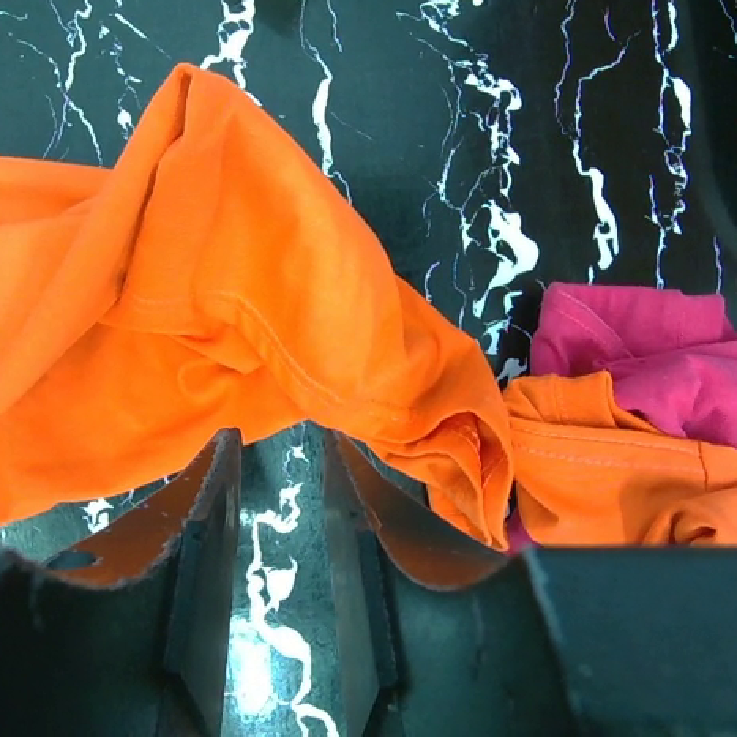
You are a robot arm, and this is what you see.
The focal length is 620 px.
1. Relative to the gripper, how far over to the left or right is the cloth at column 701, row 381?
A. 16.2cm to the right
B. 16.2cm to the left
A
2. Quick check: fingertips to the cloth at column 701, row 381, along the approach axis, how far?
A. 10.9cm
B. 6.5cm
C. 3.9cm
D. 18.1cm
B
